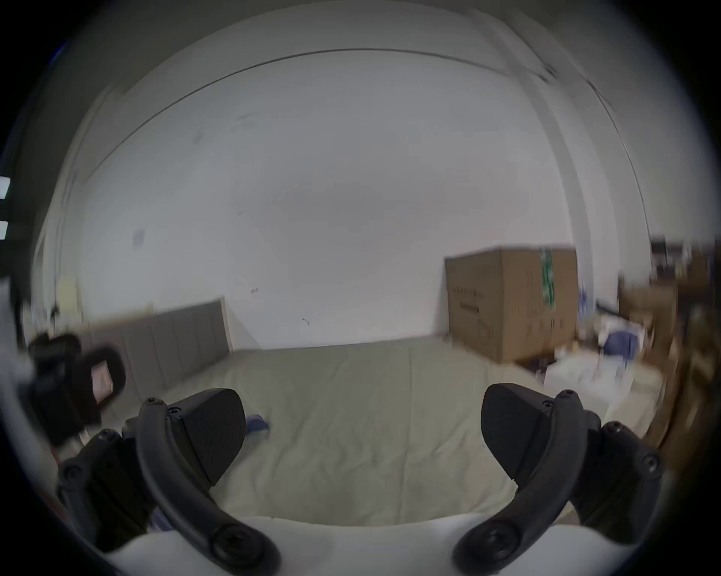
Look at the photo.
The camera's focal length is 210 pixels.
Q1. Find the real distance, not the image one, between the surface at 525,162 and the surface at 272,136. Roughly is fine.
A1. 2.0 m

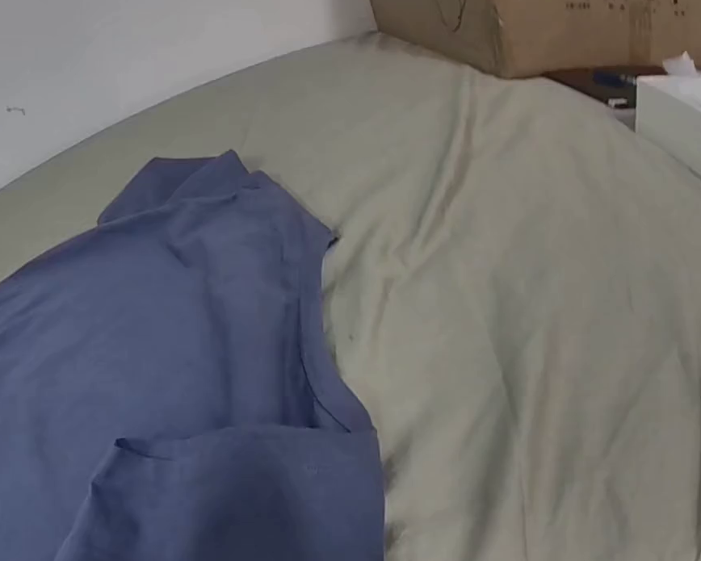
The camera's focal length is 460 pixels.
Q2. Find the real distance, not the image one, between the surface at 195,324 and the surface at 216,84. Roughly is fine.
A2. 0.9 m

